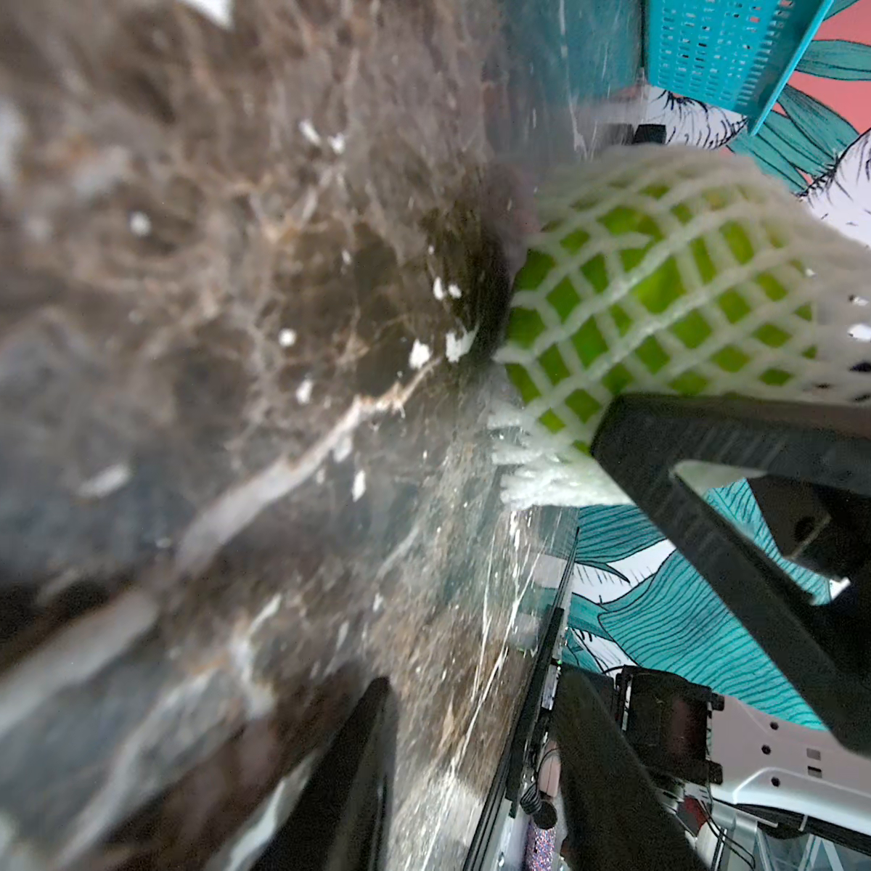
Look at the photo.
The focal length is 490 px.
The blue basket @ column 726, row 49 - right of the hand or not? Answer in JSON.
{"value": true}
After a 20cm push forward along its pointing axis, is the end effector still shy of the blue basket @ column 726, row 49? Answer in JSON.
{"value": true}
